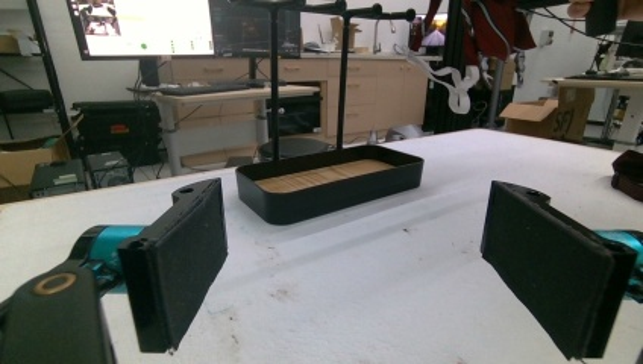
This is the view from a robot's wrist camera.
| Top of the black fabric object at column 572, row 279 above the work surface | 9.8 cm |
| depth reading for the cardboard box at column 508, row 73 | 349.8 cm |
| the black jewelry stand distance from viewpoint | 34.5 cm |
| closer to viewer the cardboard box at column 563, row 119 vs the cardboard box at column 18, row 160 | The cardboard box at column 18, row 160 |
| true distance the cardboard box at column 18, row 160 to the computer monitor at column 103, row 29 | 106.2 cm |
